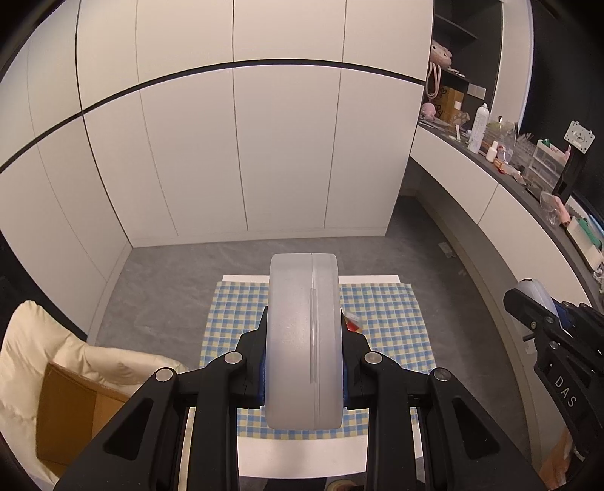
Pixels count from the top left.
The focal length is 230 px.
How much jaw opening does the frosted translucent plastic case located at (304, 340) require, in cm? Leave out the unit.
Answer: 2.7
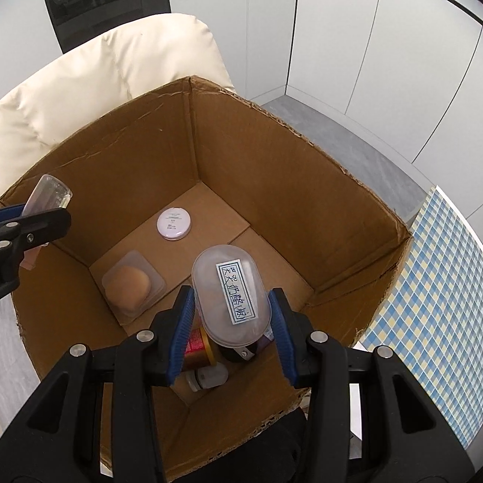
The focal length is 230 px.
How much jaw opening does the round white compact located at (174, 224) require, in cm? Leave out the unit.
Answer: 5.8
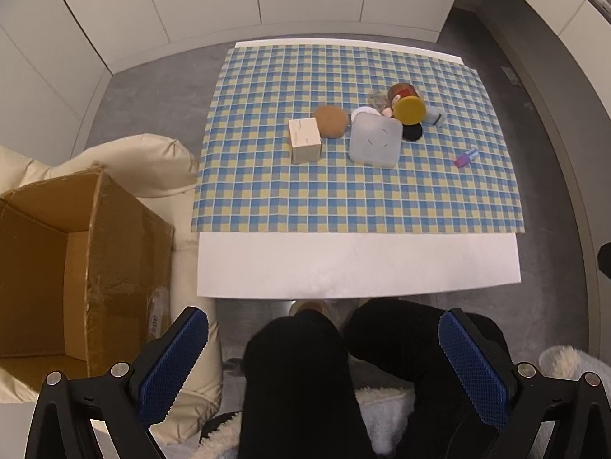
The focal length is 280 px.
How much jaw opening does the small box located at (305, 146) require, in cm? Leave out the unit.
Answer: 4.6
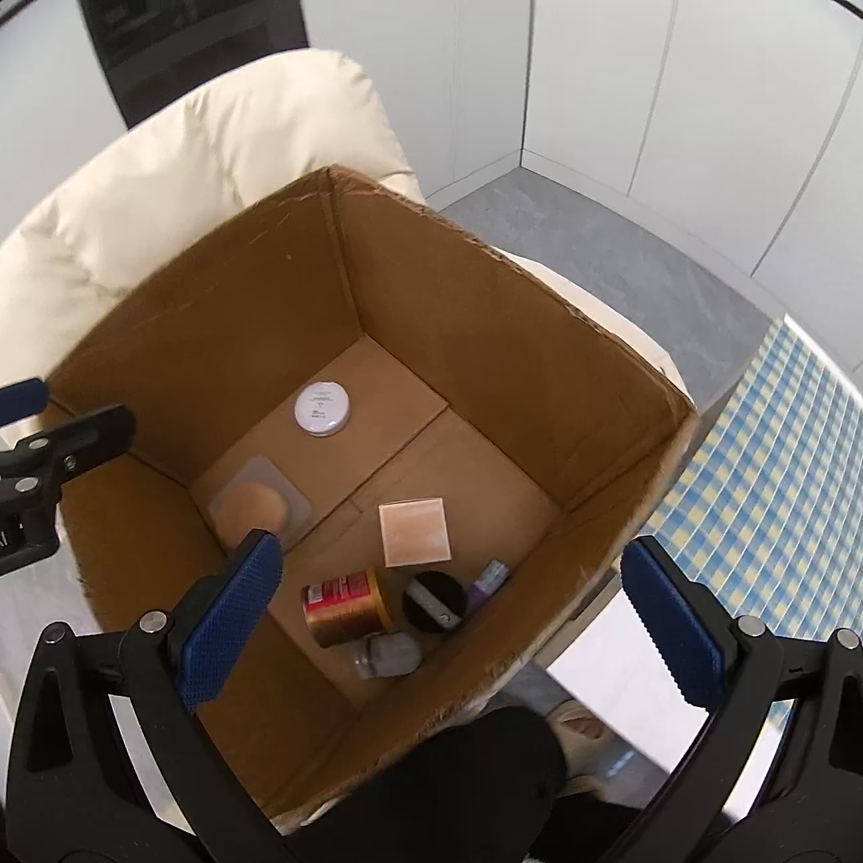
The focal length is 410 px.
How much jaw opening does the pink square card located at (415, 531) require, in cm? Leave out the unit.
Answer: 5.2
